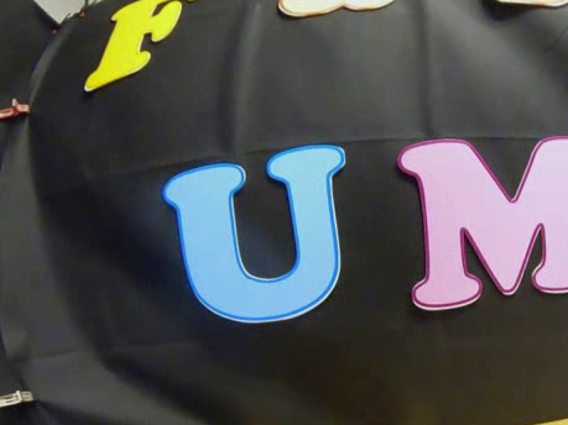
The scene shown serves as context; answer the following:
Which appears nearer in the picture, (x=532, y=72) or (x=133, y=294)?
(x=532, y=72)

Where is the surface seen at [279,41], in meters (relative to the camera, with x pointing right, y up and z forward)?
(-0.043, 0.370, 0.705)

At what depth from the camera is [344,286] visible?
2.042 ft

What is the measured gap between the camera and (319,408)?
2.065ft

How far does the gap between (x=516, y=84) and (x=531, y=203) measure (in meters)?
0.25

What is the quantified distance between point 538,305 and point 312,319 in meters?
0.39

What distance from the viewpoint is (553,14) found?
0.58 m

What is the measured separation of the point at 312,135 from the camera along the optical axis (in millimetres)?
652

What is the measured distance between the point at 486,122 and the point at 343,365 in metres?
0.53

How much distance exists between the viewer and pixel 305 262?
0.63m

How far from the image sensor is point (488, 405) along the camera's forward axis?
547mm

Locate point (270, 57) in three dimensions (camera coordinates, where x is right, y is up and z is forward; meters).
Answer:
(-0.052, 0.328, 0.701)

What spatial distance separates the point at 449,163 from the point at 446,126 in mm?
74

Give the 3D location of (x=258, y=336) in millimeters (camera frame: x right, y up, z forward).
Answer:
(-54, -234, 653)

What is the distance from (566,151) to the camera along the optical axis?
544 millimetres

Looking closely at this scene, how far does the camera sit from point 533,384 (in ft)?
1.72

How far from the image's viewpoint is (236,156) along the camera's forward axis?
680 millimetres

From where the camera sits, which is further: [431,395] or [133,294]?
[133,294]

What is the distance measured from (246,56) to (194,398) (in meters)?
0.72

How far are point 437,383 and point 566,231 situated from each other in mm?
378

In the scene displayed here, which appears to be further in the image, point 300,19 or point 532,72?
point 300,19
